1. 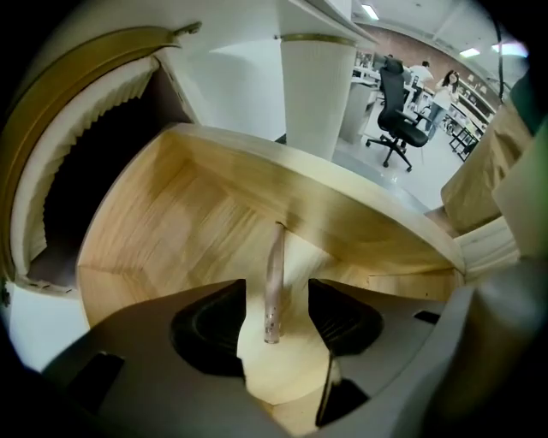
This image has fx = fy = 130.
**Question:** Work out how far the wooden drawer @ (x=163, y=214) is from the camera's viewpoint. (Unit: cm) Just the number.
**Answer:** 15.0

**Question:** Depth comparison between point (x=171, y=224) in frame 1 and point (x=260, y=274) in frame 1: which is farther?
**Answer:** point (x=171, y=224) in frame 1

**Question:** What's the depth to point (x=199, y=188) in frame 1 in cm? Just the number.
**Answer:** 17.7

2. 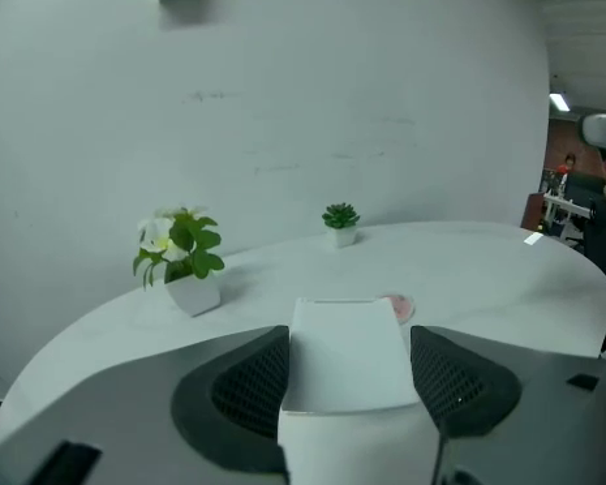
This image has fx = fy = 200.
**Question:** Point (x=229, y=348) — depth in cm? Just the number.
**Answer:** 7.0

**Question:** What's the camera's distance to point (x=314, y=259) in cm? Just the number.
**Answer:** 37.4

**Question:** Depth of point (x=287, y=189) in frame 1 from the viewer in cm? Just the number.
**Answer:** 7.9

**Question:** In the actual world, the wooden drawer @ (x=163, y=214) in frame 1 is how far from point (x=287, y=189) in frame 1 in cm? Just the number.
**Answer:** 18.3

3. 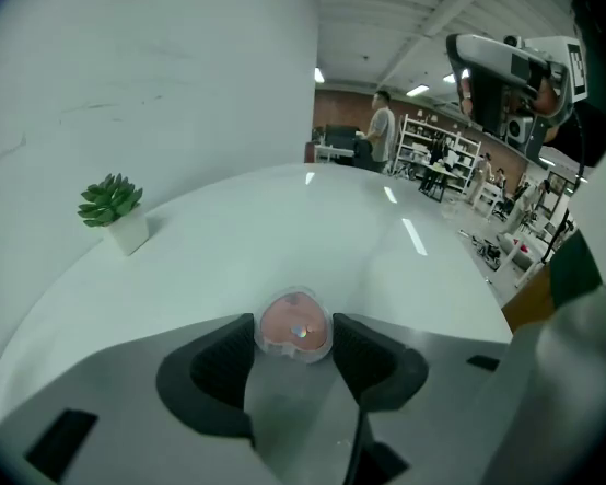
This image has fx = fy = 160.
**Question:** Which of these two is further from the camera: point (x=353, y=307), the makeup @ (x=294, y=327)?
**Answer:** point (x=353, y=307)

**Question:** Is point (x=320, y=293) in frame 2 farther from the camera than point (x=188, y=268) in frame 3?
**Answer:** Yes.

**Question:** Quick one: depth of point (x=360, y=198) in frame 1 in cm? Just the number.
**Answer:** 5.2

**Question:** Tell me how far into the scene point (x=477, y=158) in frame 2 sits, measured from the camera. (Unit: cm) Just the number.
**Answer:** 51.2

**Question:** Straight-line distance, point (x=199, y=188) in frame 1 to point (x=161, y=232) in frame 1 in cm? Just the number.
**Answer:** 8.9

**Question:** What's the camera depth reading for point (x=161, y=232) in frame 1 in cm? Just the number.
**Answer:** 15.5

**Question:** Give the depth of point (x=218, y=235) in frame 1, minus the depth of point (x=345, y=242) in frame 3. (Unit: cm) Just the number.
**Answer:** -3.8

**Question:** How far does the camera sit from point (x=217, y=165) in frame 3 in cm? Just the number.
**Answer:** 35.7

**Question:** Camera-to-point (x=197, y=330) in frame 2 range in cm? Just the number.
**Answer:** 25.7

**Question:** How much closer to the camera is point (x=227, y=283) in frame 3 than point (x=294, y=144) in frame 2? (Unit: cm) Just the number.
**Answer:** 25.0

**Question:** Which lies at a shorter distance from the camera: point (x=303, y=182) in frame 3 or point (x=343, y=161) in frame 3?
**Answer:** point (x=303, y=182) in frame 3

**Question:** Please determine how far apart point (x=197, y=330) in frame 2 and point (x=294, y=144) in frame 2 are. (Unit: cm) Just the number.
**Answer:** 36.6

